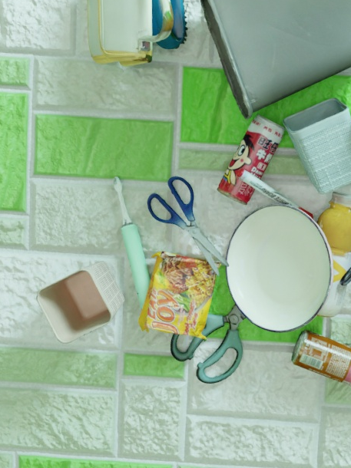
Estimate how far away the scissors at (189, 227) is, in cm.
109.2
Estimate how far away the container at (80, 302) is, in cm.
107.4
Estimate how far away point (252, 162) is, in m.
1.050
